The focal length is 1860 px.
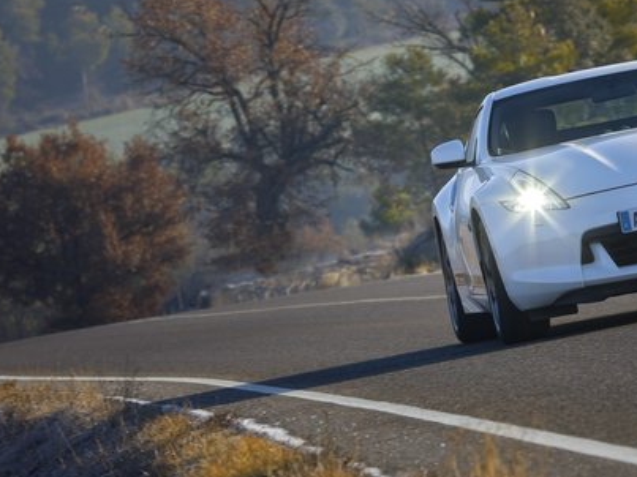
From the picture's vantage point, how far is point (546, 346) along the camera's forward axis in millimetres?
10733

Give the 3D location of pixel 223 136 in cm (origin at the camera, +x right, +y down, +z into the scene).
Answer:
(-341, -367, 6713)

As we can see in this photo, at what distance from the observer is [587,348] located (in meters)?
10.3

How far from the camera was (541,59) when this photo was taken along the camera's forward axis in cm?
6424

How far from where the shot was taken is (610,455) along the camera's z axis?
6926 mm

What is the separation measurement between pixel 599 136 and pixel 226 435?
2971 mm

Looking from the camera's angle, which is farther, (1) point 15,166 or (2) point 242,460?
(1) point 15,166

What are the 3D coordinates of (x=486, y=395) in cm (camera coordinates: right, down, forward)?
(83, 78, 923)

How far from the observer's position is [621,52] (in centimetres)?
6478

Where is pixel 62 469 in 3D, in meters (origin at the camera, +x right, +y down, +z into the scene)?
(-1.55, 1.40, 11.36)

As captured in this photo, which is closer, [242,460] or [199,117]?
[242,460]

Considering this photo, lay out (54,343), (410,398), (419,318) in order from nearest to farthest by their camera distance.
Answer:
1. (410,398)
2. (419,318)
3. (54,343)

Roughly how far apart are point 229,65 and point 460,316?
5495cm

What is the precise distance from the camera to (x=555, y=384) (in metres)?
9.10

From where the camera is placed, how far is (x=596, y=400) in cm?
836

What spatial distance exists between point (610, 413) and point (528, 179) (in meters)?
2.66

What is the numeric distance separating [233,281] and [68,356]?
1662 inches

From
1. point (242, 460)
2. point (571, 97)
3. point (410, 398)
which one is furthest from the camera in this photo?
point (571, 97)

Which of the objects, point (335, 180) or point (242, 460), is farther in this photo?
point (335, 180)

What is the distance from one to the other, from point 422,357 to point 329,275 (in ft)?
99.1

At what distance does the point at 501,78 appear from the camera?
67.0 meters

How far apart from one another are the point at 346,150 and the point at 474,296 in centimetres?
5747

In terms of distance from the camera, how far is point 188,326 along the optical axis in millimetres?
25008
